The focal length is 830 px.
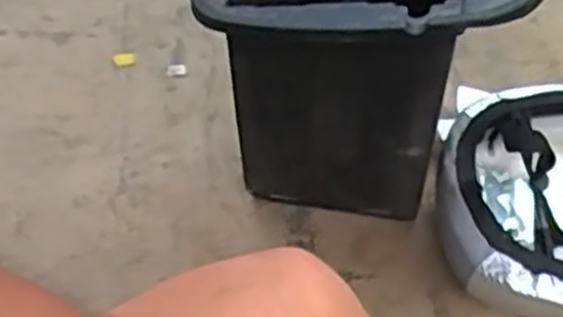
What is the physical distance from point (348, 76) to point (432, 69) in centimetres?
7.0

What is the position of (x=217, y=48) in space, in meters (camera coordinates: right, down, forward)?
(-0.076, -0.134, 1.016)

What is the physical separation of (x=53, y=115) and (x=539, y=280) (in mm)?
578

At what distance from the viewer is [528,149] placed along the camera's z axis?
2.582 feet

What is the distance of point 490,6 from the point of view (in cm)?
58.8

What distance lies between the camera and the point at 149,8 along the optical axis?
1076 millimetres

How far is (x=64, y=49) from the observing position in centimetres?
103.0

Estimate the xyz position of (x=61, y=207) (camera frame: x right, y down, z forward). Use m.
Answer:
(-0.228, 0.050, 0.912)

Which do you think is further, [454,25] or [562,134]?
[562,134]

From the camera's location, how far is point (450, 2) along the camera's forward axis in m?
0.61

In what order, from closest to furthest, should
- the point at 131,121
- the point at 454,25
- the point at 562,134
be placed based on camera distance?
the point at 454,25
the point at 562,134
the point at 131,121

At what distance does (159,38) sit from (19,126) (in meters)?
0.19

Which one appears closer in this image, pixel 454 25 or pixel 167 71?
pixel 454 25

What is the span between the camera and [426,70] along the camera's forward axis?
25.94 inches

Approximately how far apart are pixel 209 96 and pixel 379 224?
0.839 feet

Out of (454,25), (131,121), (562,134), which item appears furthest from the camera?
(131,121)

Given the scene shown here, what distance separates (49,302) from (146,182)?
0.59 meters

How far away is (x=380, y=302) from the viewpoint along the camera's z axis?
2.733 ft

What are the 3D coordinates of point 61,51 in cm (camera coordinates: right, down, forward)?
(-26.1, -12.9, 102.9)

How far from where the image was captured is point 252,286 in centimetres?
37.7

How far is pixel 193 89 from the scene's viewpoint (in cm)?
100.2

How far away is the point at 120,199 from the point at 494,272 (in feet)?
1.35
